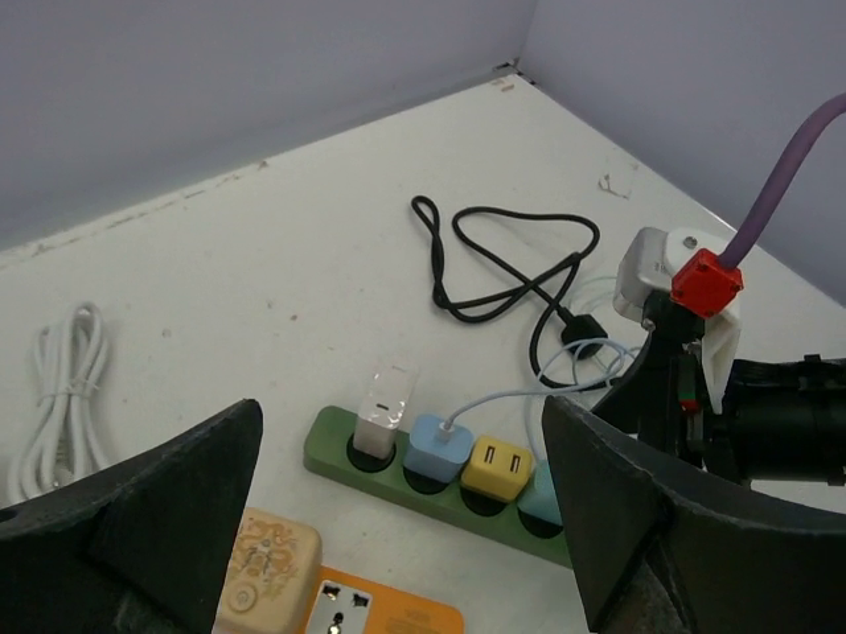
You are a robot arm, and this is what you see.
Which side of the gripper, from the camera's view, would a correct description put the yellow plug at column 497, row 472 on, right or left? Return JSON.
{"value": "right"}
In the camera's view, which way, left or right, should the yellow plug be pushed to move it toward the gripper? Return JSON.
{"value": "left"}
